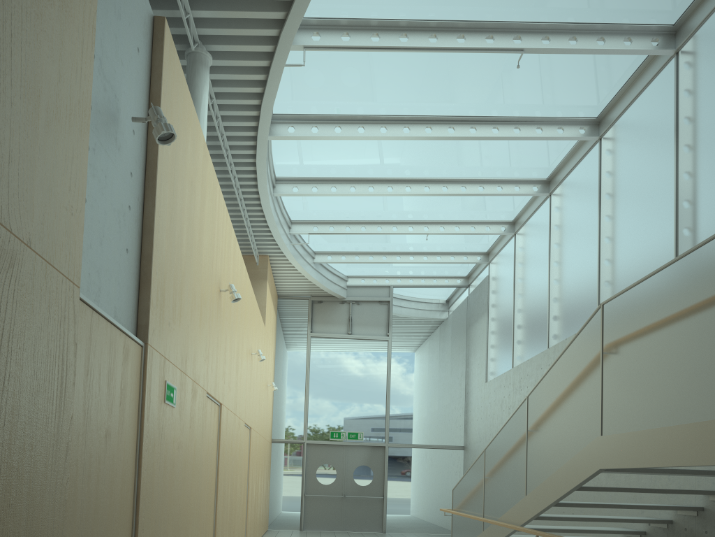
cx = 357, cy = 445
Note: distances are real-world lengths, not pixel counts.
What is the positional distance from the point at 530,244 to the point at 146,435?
895 centimetres

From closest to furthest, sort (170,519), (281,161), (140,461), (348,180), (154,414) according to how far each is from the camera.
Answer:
(140,461) < (154,414) < (170,519) < (281,161) < (348,180)

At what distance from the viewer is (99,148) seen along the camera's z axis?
9.49ft

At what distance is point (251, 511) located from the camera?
9.99m

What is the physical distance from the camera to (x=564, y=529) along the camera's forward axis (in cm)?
646

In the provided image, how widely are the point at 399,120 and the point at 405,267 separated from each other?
20.3 feet

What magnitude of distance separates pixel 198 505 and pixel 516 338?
25.3 ft

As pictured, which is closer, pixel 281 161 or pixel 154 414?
pixel 154 414

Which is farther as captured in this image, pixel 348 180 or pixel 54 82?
pixel 348 180

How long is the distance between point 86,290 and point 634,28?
655 cm

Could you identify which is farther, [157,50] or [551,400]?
[551,400]

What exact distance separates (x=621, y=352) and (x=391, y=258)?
31.2 ft

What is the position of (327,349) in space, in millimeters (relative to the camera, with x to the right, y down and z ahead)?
(-725, -2350, 14488)

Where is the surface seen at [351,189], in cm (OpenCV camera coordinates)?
(-10, -425, 981)

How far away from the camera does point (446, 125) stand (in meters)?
7.88

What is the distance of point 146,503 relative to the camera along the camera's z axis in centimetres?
367

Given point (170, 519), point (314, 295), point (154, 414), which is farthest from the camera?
point (314, 295)

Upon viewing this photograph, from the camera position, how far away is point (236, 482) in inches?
313

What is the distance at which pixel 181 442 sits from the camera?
4.57m

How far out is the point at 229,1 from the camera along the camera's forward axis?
16.9 feet

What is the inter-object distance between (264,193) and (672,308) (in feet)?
21.8

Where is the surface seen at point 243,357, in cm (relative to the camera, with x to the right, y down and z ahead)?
(-158, -122, 820)

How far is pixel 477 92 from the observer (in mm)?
7281
